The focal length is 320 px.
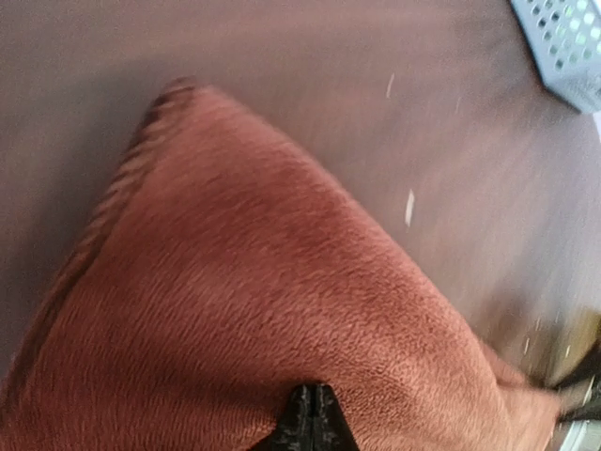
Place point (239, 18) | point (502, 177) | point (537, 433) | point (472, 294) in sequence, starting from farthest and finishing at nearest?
point (537, 433)
point (502, 177)
point (472, 294)
point (239, 18)

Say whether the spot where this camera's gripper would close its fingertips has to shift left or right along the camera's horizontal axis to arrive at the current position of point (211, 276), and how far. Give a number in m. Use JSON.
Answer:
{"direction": "left", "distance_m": 0.026}

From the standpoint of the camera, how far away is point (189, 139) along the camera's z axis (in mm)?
79

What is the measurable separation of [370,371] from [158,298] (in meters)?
0.07

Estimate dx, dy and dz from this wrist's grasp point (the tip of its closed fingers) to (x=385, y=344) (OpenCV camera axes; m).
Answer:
(0.025, -0.016, 0.008)

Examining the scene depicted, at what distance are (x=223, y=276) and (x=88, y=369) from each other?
0.05m

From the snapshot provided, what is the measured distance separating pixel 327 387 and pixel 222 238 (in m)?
0.05

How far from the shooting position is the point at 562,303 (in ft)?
0.69

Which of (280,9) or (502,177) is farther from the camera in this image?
(502,177)

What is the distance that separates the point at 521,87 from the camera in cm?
19.3

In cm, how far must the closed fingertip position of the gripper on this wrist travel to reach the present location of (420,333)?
4.7

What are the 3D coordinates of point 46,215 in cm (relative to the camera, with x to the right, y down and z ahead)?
(-7.1, -0.5, 6.5)

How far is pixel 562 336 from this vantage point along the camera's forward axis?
0.707ft

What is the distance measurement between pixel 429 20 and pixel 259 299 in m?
0.17

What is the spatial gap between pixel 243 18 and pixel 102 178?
0.238ft

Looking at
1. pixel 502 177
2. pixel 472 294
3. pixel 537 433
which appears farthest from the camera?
pixel 537 433

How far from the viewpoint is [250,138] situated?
8.7 cm

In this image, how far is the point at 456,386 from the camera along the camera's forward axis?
0.395 feet

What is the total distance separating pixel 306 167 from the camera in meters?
0.09

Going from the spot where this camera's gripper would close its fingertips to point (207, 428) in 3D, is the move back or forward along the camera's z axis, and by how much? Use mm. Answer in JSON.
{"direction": "back", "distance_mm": 17}

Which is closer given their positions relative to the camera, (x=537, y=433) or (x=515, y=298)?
(x=515, y=298)

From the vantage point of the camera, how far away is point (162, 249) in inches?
2.94

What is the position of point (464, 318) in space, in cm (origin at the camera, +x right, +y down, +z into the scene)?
(7.6, 4.1, 13.8)

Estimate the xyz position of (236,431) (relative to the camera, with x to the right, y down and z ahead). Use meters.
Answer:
(-0.021, 0.058, 0.079)

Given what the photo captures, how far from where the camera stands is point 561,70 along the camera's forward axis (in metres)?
0.20

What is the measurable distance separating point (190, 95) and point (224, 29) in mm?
31

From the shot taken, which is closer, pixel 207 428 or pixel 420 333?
pixel 207 428
